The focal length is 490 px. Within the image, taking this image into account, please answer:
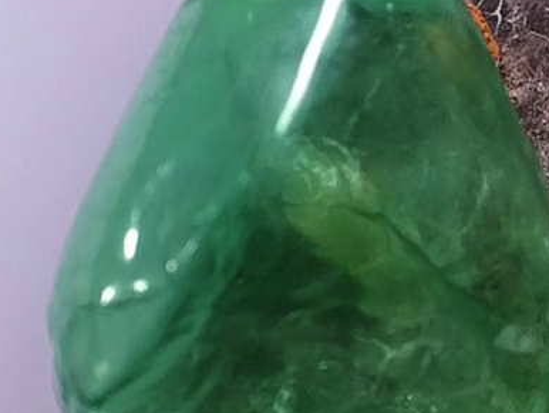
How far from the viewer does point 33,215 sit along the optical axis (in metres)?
0.56

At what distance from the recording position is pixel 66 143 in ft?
1.92

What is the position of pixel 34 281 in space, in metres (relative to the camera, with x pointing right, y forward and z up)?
(-0.300, 0.554, -0.089)

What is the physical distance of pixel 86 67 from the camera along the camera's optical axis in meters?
0.60

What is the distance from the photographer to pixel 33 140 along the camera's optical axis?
55.7 cm

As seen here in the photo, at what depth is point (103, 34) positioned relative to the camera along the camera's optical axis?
0.61m

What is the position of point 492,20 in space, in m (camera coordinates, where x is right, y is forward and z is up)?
(0.302, 0.604, 0.264)

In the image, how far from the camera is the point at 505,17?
23.15 inches

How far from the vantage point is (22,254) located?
545 millimetres

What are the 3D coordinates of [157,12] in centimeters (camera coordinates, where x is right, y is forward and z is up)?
(-17.3, 66.8, 28.6)

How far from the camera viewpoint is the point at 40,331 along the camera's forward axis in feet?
1.82

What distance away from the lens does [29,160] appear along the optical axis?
0.55 metres
